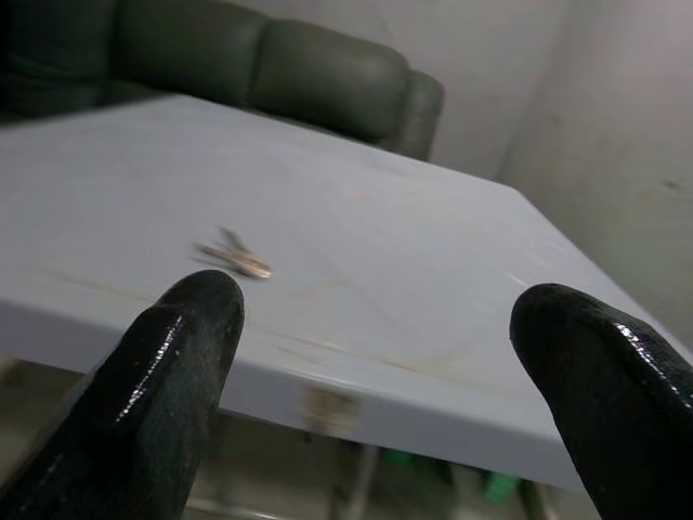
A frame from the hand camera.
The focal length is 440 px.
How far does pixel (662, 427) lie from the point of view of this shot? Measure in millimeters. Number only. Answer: 60
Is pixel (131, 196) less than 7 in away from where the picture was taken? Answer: No
